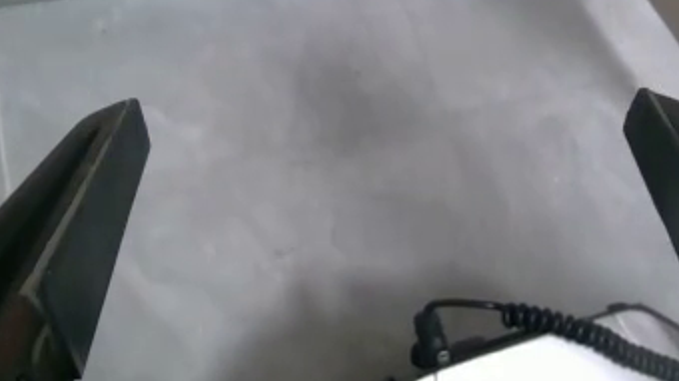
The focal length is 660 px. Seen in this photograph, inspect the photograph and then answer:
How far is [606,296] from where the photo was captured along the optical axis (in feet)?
2.756

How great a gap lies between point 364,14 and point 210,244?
0.381 m

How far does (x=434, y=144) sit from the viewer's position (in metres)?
0.860

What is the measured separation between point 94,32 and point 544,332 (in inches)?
25.20

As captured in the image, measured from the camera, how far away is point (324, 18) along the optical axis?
88.1 cm

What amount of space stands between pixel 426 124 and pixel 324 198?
0.174m

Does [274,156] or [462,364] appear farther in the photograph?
[274,156]

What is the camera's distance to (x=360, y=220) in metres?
0.815

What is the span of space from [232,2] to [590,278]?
59.8 centimetres

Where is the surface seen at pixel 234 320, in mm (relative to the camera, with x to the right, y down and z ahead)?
(-121, 148, 759)

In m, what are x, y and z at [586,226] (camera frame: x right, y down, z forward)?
(0.328, 0.047, 0.866)

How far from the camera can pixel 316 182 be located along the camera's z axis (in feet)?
2.687

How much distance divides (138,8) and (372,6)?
12.50 inches

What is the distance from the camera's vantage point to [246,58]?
84.5cm

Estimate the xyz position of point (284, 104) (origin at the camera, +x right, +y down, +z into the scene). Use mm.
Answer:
(-72, -113, 839)

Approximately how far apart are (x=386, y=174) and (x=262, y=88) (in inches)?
7.71

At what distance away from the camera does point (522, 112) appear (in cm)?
89.5

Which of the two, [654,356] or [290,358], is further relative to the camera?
[290,358]

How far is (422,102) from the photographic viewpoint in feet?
2.862

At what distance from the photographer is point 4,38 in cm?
79.0
